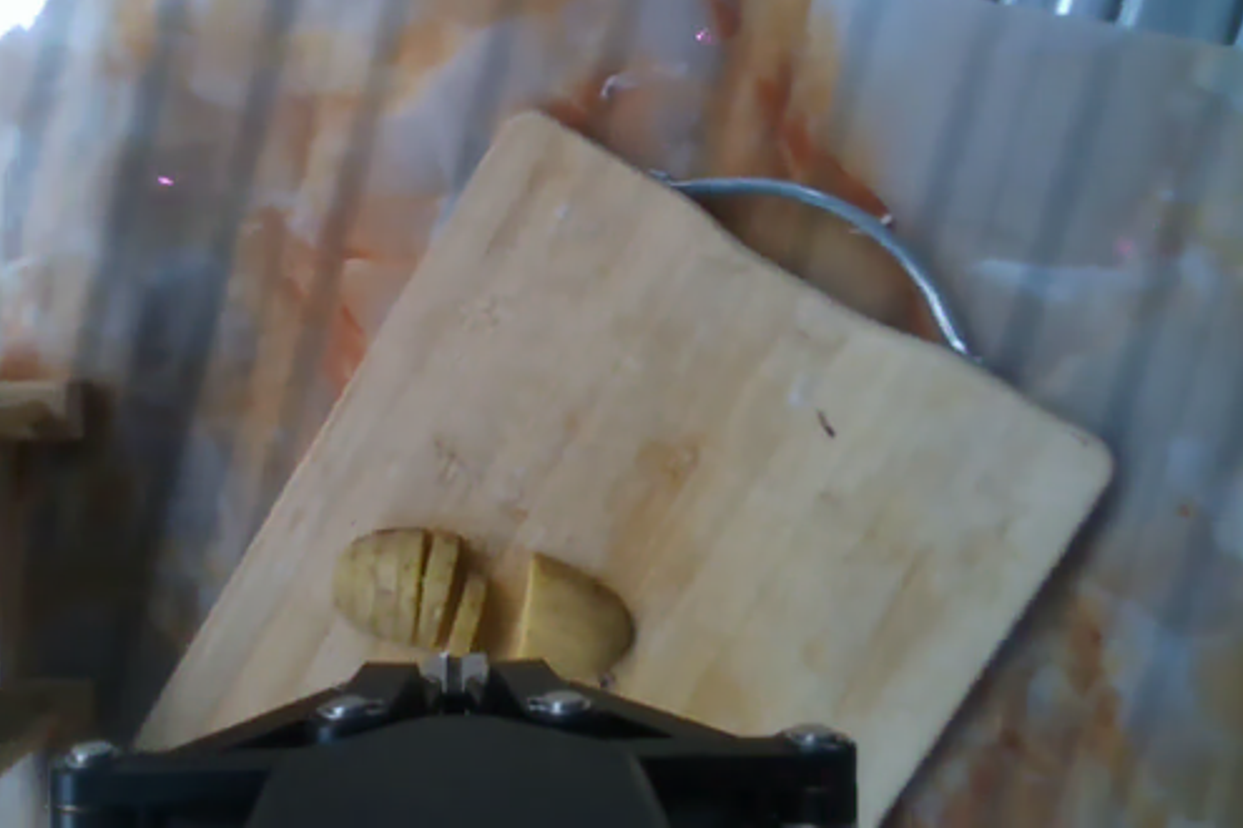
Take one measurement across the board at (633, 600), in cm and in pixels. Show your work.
Actual size ≈ 23.2 cm
Edge pixels: (329, 418), (913, 768)
Size in pixels = √((913 − 329)² + (768 − 418)²) = 681 px
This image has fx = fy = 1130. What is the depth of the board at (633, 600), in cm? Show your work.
Depth = focal length × actual size ÷ size in pixels = 1130 × 23.2 ÷ 681 = 38.5 cm
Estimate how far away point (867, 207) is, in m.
0.391
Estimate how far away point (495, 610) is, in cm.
39.3
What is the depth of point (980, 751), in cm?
40.4
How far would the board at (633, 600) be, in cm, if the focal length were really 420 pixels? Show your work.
Depth = focal length × actual size ÷ size in pixels = 420 × 23.2 ÷ 681 = 14.3 cm
